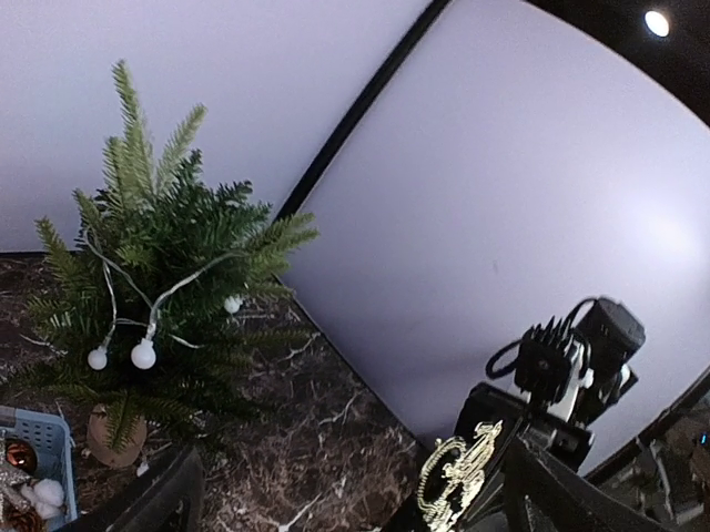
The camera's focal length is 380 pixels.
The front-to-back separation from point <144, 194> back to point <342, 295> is 74.3 centimeters.
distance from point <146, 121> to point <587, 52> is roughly 89.5 centimeters
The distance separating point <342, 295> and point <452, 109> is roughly 53.1 centimeters.
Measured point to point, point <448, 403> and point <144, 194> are 79.5 centimeters apart.
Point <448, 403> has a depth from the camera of 82.6 centimeters.
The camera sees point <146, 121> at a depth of 56.5 centimeters.
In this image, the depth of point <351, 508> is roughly 55.1 centimeters.
